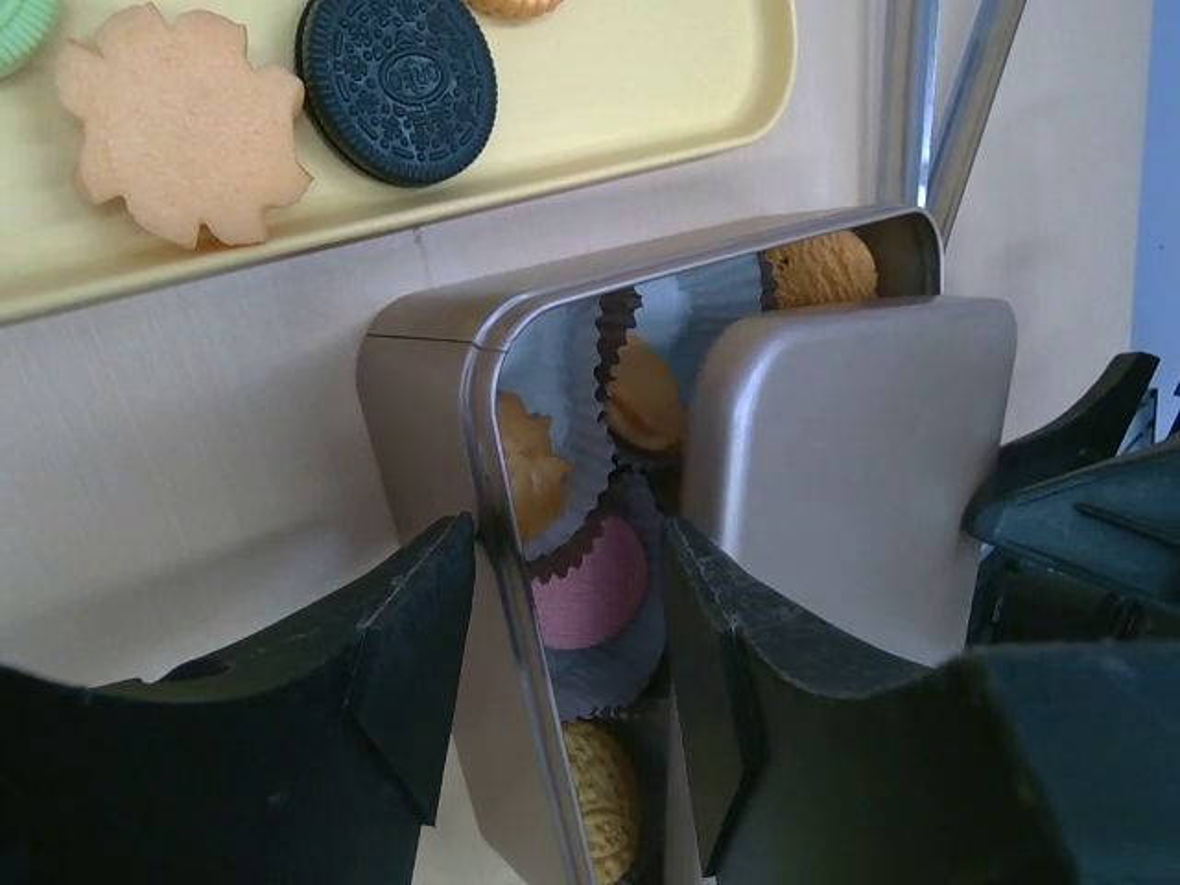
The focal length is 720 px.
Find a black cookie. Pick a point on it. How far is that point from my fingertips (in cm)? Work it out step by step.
Where the fingertips would meet: at (566, 531), depth ≈ 14.9 cm
Black cookie: at (395, 72), depth ≈ 15.8 cm
Ahead = object depth − fingertip depth = 15.8 − 14.9 = 0.9 cm
Right of the fingertips ≈ -3.8 cm
Down from the fingertips ≈ -10.0 cm
Total distance = √(ahead² + right² + down²) = √(0.9² + (-3.8)² + (-10.0)²) = 10.7 cm
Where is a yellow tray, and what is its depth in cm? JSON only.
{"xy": [616, 87], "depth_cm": 21.2}
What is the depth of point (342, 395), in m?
0.176
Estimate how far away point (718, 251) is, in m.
0.172
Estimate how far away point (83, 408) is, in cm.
14.2
